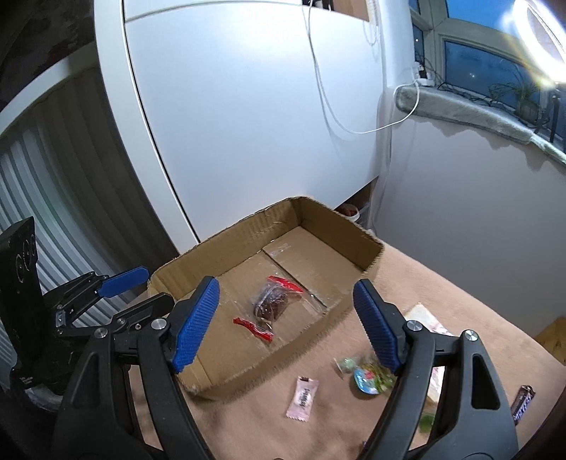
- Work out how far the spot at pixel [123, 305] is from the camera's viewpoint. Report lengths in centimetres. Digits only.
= 41.6
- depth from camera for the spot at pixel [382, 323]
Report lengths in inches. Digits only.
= 2.9
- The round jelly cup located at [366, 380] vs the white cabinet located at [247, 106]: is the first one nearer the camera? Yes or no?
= Yes
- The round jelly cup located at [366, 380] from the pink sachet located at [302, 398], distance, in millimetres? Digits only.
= 66
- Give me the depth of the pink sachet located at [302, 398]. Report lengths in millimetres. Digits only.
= 168
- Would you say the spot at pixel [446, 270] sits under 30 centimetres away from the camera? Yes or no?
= No
